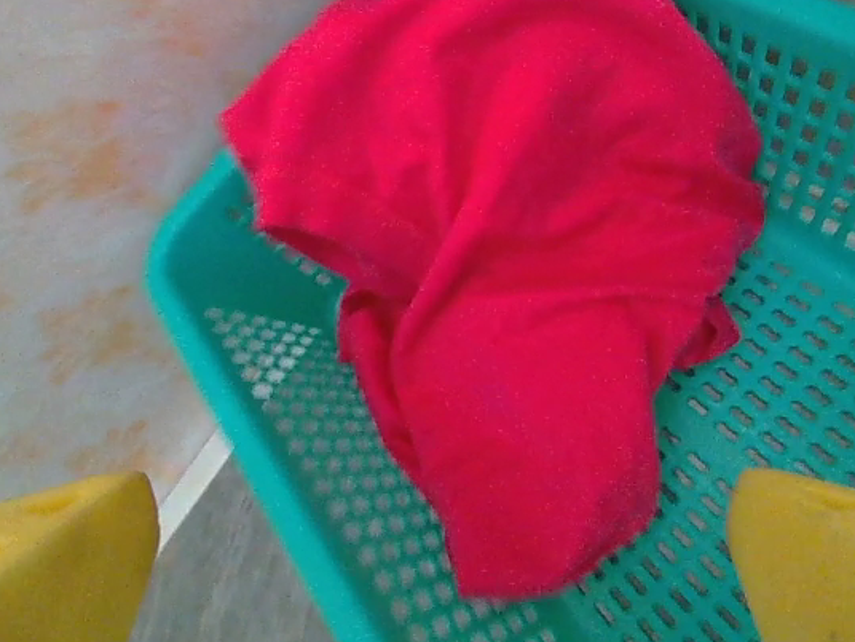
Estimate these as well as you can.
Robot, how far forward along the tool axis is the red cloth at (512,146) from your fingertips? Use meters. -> Looks like 0.172 m.
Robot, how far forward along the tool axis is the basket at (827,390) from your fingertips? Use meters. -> Looks like 0.138 m.
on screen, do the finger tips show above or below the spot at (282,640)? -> In the image, the finger tips are above the spot at (282,640).
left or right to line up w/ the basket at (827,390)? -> Looks like right.
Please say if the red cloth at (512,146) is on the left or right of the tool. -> Right for the red cloth at (512,146).
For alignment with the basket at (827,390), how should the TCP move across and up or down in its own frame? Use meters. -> You'd move 0.159 m to the right and 0.085 m down.
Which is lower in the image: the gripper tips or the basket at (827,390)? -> In the image, the gripper tips appear lower than the basket at (827,390).
